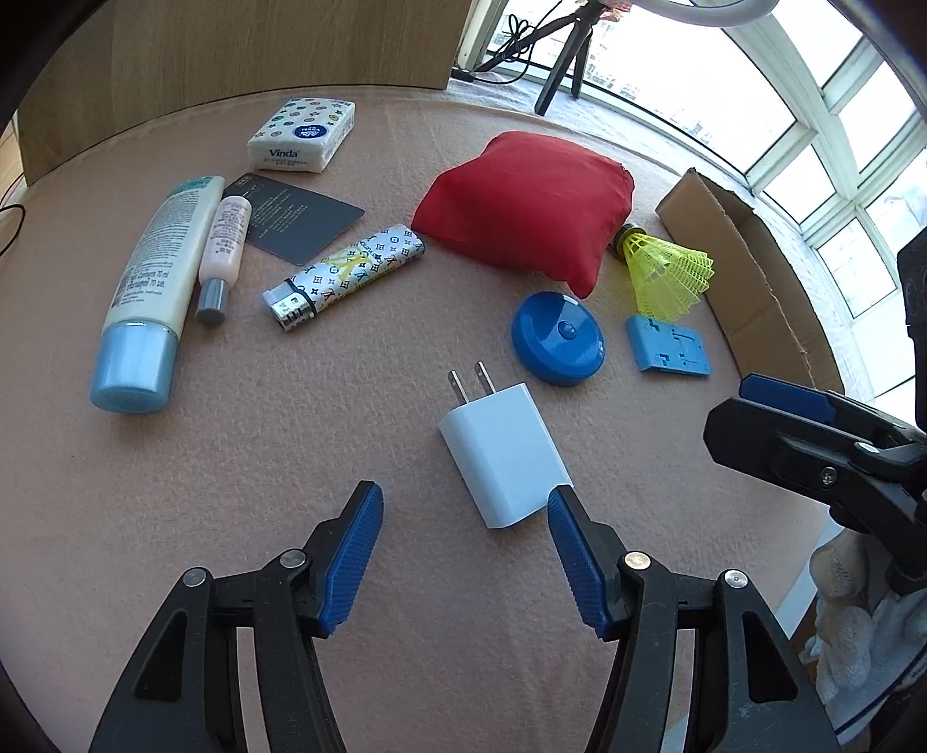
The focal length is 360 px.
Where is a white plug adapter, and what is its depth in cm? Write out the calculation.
Pixel: (497, 438)
Edges: (455, 460), (542, 419)
Size in the image = √((542 - 455)² + (460 - 419)²) = 96 px
Real size ≈ 3.7 cm
Depth = focal length · real size / size in the image = 360 · 3.7 / 96 = 13.9 cm
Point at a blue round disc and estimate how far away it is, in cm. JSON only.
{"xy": [558, 341], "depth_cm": 17.1}
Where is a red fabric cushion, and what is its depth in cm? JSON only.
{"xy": [539, 202], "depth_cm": 15.8}
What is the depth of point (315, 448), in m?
0.134
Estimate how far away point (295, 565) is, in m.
0.071
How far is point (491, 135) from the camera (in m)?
0.270
